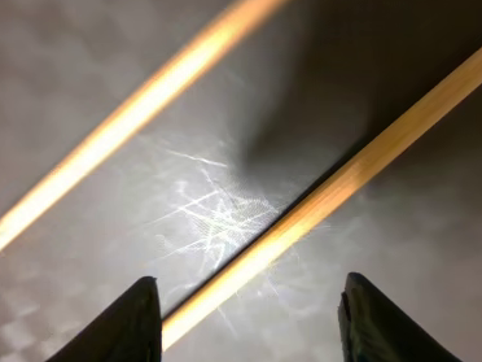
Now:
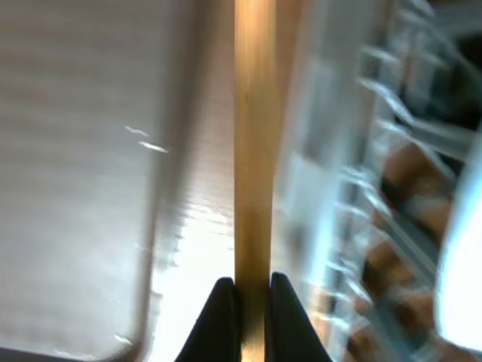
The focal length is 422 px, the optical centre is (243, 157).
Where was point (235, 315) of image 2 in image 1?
on the gripper
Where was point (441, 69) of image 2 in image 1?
out of view
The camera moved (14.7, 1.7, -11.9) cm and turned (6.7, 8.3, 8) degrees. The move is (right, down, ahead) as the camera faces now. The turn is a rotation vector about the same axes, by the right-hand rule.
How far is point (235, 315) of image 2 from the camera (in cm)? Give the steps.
Match in image 1: it moves with the camera, so can't triangulate
Depth by eye ≈ 7.3 cm
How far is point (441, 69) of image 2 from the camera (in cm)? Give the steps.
Match in image 1: out of view, so can't triangulate
Depth by eye ≈ 21.8 cm
